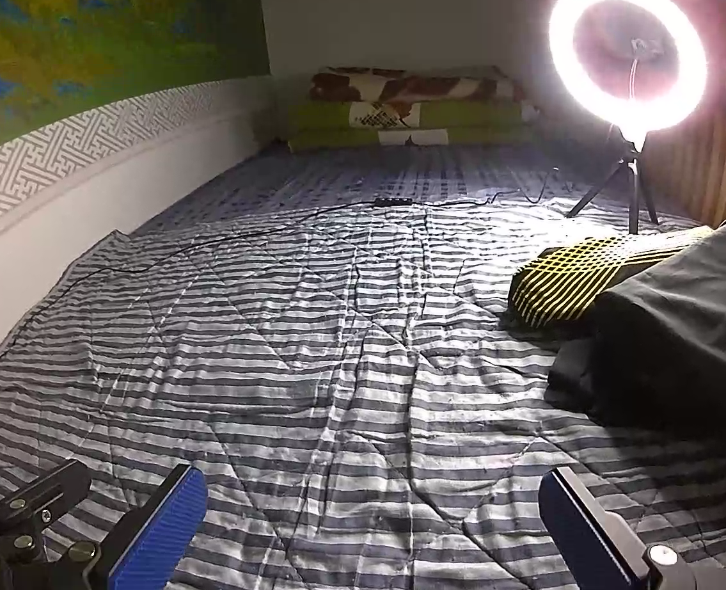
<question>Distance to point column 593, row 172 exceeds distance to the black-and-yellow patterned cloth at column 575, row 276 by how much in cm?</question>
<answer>49.2cm</answer>
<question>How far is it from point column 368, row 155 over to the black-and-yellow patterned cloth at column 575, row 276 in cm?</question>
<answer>87.0cm</answer>
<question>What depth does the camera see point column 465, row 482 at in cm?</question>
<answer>23.6cm</answer>
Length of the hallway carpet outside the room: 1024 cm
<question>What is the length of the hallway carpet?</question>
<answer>The hallway carpet is 1024 cm long.</answer>
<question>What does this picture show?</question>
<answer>It shows a robot gripper's view over a striped quilt, with a glowing ring light, dark fabric and a pile of folded bedding around it.</answer>
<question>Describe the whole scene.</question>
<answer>A bed or mat covered with a wrinkled striped quilt fills most of the view, with folded bedding stacked at the far end. On the right, a bright ring light stands on a small tripod, near a black-and-yellow patterned item and some dark fabric. Two gripper fingers with blue pads reach in from the bottom corners, and a dark cable runs across the bedding.</answer>
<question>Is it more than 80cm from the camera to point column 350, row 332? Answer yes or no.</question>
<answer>no</answer>
